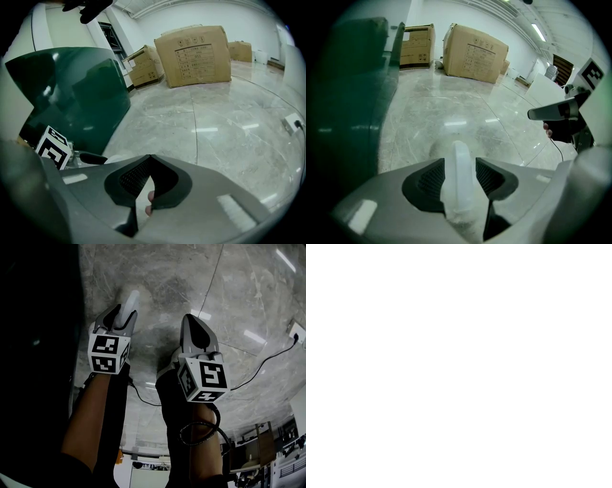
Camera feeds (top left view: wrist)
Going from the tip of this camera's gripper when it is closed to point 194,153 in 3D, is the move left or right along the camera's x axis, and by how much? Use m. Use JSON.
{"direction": "right", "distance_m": 0.135}

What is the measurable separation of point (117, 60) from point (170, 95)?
5.915 ft

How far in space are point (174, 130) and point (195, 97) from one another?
278 millimetres

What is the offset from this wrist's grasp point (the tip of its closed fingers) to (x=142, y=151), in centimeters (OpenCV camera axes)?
(-3.0, 6.9, 15.9)

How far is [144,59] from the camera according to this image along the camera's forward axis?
771 millimetres

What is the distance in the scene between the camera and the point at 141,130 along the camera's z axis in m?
0.355

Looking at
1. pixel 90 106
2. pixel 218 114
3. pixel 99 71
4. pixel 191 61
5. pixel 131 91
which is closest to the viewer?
pixel 218 114

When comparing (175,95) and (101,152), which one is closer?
(101,152)

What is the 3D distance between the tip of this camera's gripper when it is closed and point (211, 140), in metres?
0.214

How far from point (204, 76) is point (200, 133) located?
505 mm

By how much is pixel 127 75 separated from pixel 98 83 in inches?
44.79

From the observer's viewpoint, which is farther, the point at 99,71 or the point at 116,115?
the point at 116,115

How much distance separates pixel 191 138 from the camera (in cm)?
22.9

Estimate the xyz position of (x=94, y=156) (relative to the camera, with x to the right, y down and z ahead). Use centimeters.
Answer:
(-17.7, 11.1, 17.2)

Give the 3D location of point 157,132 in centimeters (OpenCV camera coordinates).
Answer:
(2.4, 5.6, 30.8)

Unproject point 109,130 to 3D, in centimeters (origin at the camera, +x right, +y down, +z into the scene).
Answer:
(-26.2, 6.5, 40.3)

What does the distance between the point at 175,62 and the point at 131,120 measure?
0.544m

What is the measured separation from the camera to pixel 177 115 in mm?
344

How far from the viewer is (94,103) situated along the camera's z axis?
31.0 cm

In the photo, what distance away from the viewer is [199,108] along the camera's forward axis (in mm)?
319

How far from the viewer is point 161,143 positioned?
26.1 centimetres

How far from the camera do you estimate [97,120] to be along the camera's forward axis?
329 mm

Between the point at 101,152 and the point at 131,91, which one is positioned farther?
the point at 131,91

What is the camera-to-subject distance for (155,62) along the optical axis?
0.828 metres

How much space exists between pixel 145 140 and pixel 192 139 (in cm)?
18.4

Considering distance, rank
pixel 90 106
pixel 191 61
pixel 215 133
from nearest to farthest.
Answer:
pixel 215 133 < pixel 90 106 < pixel 191 61

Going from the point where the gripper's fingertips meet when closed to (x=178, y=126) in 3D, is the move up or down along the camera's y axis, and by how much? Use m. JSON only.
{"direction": "up", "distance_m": 0.027}
